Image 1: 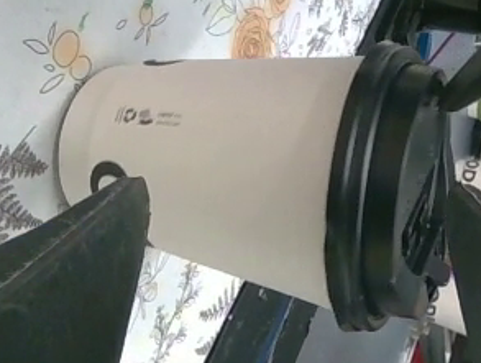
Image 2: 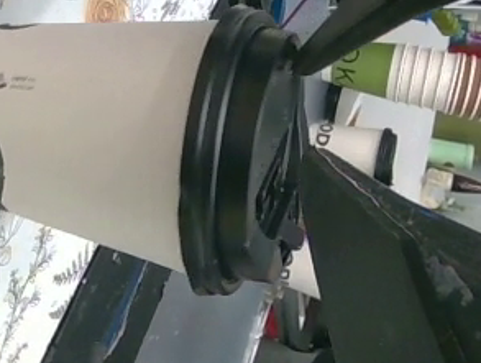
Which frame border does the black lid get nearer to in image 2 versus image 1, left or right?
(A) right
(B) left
(B) left
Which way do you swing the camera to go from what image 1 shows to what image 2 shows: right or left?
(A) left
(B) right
(B) right
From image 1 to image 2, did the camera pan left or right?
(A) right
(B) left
(A) right
